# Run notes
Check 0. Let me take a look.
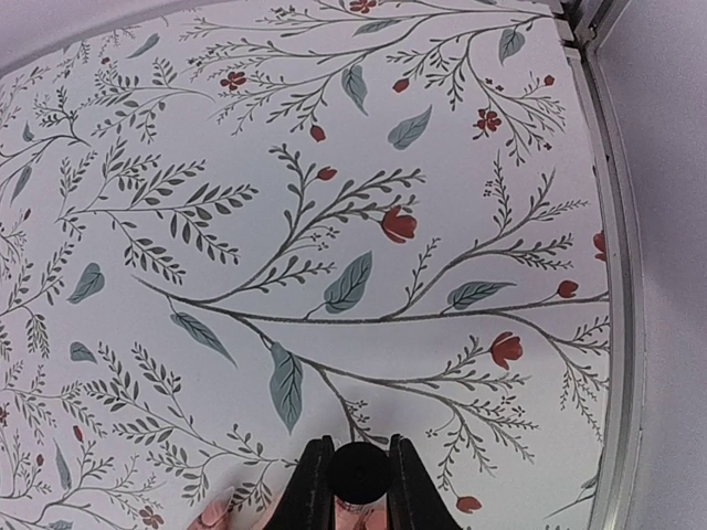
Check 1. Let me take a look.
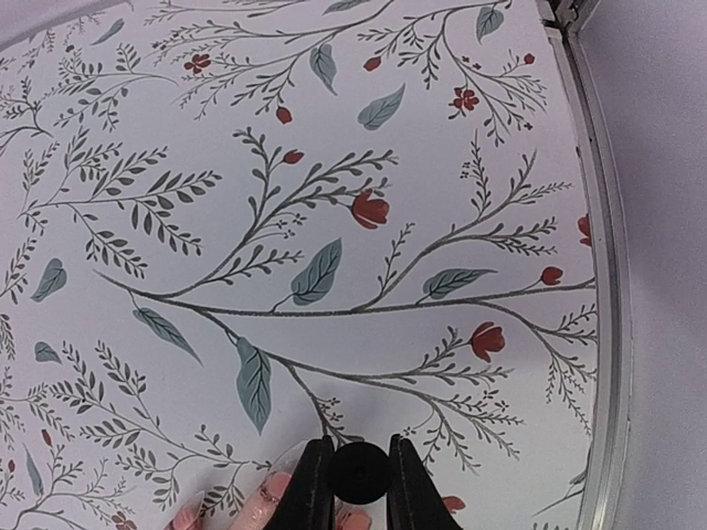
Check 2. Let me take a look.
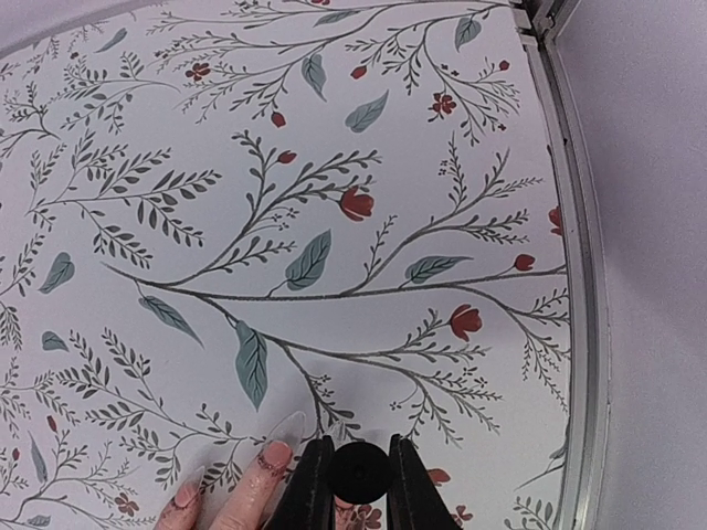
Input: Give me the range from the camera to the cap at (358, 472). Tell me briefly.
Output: The cap at (358, 472) is at a depth of 7.5 cm.
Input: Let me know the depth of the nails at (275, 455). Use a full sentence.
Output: The camera is separated from the nails at (275, 455) by 13.0 cm.
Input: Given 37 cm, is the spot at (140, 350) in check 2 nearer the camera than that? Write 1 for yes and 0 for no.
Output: 1
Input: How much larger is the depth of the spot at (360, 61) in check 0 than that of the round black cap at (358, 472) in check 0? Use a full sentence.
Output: Taking the round black cap at (358, 472) in check 0 as the reference, the spot at (360, 61) in check 0 is farther away by 11.3 cm.
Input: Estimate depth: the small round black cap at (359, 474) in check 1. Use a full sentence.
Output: The estimated depth of the small round black cap at (359, 474) in check 1 from the camera is 7.4 cm.
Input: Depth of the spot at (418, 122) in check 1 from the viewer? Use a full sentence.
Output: Looking through the camera, the spot at (418, 122) in check 1 is about 16.4 cm away.
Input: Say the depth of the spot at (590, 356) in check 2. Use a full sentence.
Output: From where the picture was taken, the spot at (590, 356) in check 2 is about 21.0 cm away.
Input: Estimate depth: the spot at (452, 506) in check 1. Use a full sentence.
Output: Relative to the camera, the spot at (452, 506) in check 1 sits at a depth of 13.7 cm.
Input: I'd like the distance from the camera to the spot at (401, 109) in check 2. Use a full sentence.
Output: Along the camera's viewing axis, the spot at (401, 109) in check 2 is 18.4 cm out.
